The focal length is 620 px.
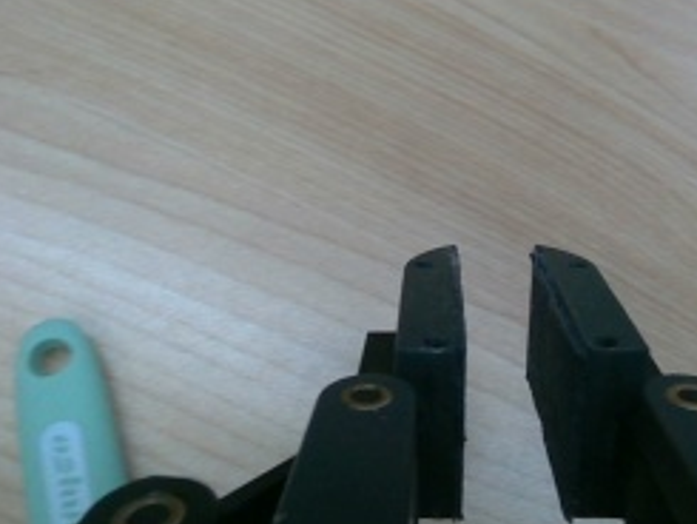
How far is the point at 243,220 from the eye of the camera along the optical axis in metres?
0.15

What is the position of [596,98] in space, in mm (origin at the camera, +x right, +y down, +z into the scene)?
(71, -47, 170)

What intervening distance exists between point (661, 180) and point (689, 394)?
0.11 meters

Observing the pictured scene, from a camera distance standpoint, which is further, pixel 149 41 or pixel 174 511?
pixel 149 41

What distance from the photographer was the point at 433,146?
0.16m

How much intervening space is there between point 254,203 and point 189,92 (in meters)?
0.04

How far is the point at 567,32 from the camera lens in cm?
17.8

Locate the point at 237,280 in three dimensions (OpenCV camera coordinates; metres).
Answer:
(-0.025, 0.004, 0.147)

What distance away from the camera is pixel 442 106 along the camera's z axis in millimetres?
167

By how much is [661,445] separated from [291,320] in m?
0.10

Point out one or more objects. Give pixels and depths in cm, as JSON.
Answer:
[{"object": "green handle", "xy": [61, 417], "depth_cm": 13.0}]

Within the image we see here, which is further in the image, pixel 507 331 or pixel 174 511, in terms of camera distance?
pixel 507 331

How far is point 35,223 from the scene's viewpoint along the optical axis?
151 millimetres

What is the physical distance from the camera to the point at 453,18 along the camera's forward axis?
178mm

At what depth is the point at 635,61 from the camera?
0.576 ft

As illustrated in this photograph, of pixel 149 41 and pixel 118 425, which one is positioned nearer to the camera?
pixel 118 425

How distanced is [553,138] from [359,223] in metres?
0.06

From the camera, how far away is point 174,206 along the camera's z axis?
154 millimetres
